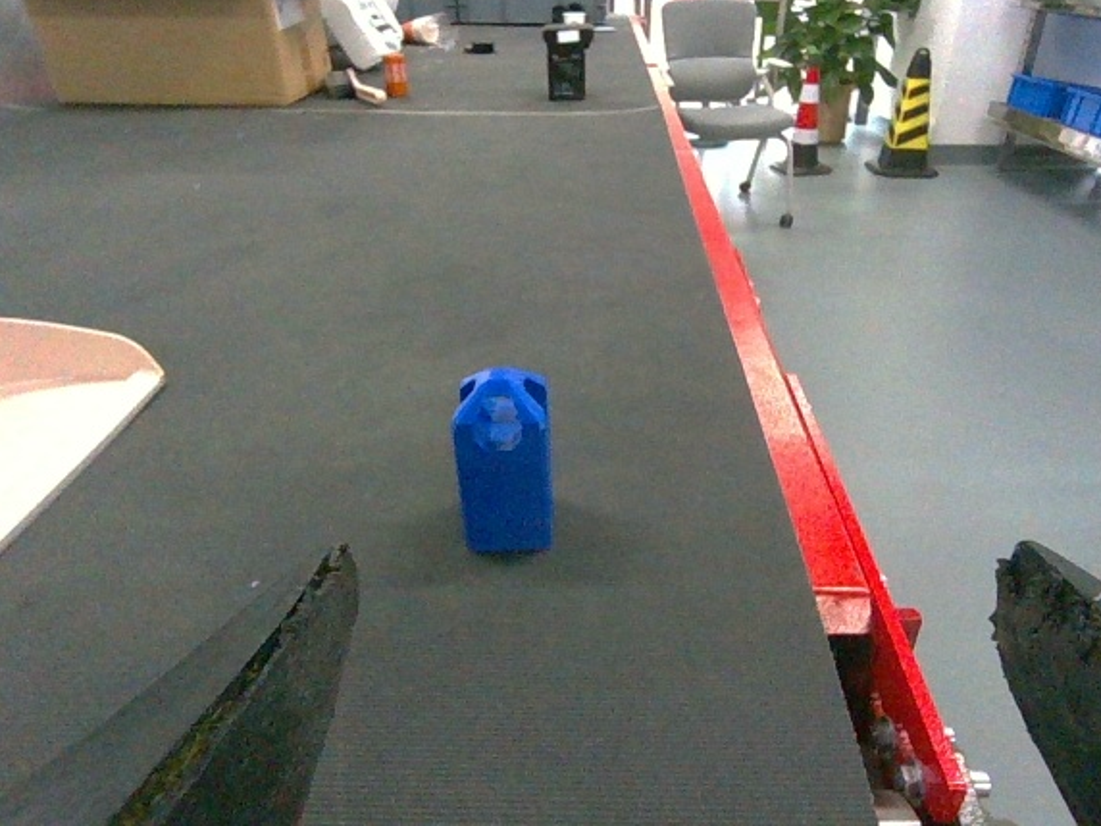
The blue block near 499,422 width?
A. 45 millimeters
B. 68 millimeters
C. 30 millimeters
D. 20 millimeters
=> A.
Guess how far the blue block near 499,422 is from the lens.
A. 375 millimeters
B. 170 millimeters
C. 252 millimeters
=> A.
